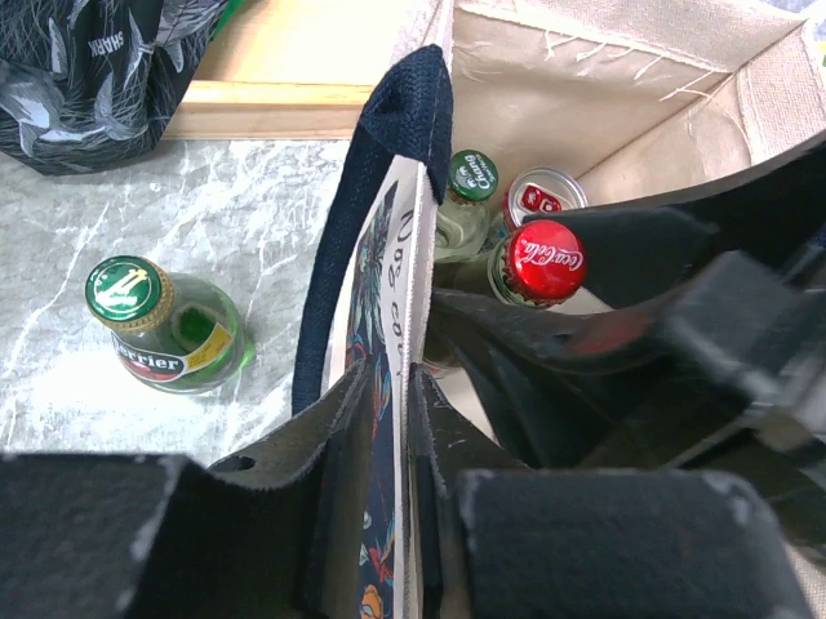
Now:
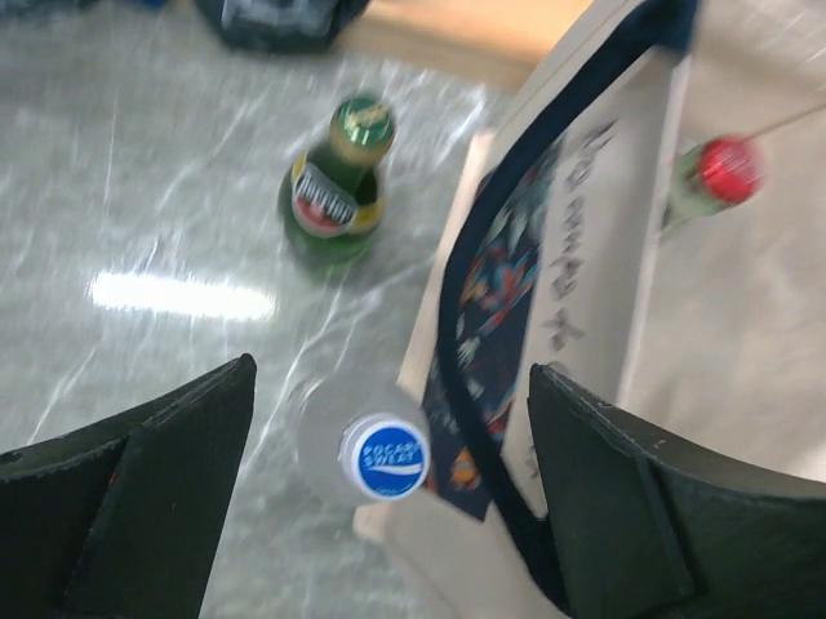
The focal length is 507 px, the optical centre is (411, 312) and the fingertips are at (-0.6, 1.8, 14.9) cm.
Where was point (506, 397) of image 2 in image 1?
[389, 534]
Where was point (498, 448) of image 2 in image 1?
[392, 595]
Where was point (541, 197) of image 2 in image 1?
[377, 289]
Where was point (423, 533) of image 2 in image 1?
out of view
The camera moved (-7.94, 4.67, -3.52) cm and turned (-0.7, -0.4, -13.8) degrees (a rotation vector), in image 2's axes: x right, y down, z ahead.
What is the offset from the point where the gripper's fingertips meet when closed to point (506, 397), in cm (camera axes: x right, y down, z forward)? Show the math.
Same point in image 1: (389, 534)
Lens distortion: small
Corrected for the turn = (389, 534) rotated by (0.7, 0.4, 13.8) degrees = (341, 515)
Shift in x = 341 - 506 = -165 px
Pixels from centre = 341 - 411 = -70 px
Depth = (focal length * move right - pixels from centre * move ahead) / shift = (507 * (-7.94) - (-70) * (-3.52)) / (-165) = (-4025.58 - 246.4) / (-165) = -4271.98 / (-165) = 25.9 cm
Right of the camera = (x - centre x) * depth / focal length = (506 - 411) * 25.9 / 507 = 4.9 cm
Down from the camera = (y - centre y) * depth / focal length = (397 - 312) * 25.9 / 507 = 4.3 cm
Offset = (right, down, depth) - fingertips = (4.9, 4.3, 25.9) - (-0.6, 1.8, 14.9) = (5.5, 2.5, 11.0) cm
Is that point where the fingertips would close? no
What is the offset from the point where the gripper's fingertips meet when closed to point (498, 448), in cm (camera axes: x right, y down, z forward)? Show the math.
Same point in image 1: (392, 595)
Lens distortion: small
Corrected for the turn = (392, 595) rotated by (0.7, 0.4, 13.8) degrees = (330, 575)
Shift in x = 330 - 498 = -168 px
Pixels from centre = 330 - 411 = -81 px
Depth = (focal length * move right - pixels from centre * move ahead) / shift = (507 * (-7.94) - (-81) * (-3.52)) / (-168) = (-4025.58 - 285.12) / (-168) = -4310.7 / (-168) = 25.7 cm
Right of the camera = (x - centre x) * depth / focal length = (498 - 411) * 25.7 / 507 = 4.4 cm
Down from the camera = (y - centre y) * depth / focal length = (448 - 312) * 25.7 / 507 = 6.9 cm
Offset = (right, down, depth) - fingertips = (4.4, 6.9, 25.7) - (-0.6, 1.8, 14.9) = (5.0, 5.1, 10.8) cm
Is that point where the fingertips would close? no
